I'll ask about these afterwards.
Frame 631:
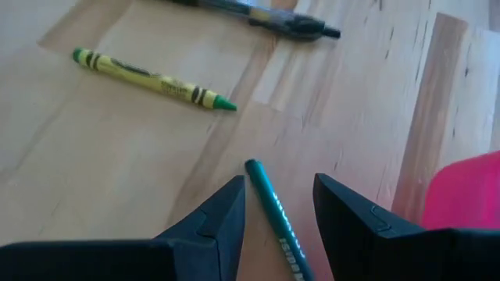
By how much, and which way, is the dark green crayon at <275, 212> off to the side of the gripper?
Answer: 1 millimeter left.
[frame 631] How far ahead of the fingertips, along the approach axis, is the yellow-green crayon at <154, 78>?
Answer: 39 millimeters.
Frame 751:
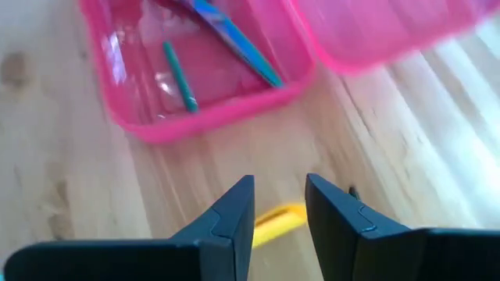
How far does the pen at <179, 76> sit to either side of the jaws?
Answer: 69 millimeters left.
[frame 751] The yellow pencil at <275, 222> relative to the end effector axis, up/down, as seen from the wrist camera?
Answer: 52 millimeters down.
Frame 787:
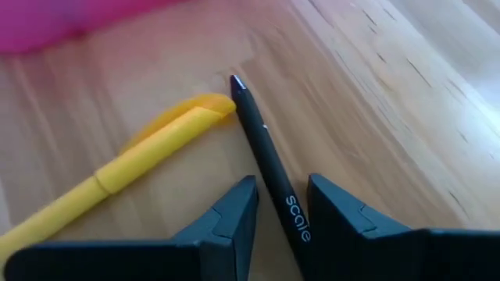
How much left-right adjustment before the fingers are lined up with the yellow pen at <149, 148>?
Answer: 48 millimeters left.
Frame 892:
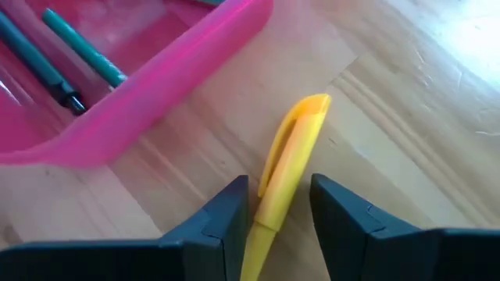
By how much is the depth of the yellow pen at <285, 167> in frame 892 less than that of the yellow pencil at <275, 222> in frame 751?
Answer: 63 millimeters.
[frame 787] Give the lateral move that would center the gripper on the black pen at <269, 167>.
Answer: 5 millimeters left.
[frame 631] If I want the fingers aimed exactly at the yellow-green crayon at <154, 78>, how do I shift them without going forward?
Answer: 63 millimeters left; 41 millimeters up.
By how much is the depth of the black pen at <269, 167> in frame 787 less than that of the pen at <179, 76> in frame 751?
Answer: 104 millimeters.
